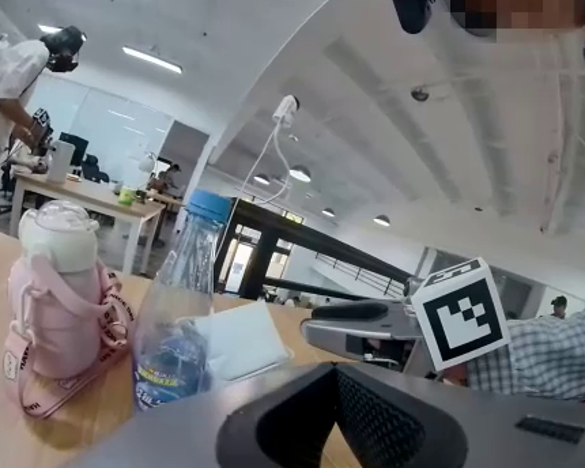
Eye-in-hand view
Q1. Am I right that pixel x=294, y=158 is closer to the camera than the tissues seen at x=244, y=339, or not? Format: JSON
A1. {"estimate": false}

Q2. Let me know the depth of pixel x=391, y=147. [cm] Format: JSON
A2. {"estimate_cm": 418}

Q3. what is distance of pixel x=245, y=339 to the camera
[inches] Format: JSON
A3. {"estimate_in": 9}

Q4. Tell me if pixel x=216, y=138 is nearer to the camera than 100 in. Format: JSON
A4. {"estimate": false}

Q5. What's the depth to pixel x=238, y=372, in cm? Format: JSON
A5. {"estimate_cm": 19}

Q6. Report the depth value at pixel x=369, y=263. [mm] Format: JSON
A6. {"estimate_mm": 1046}

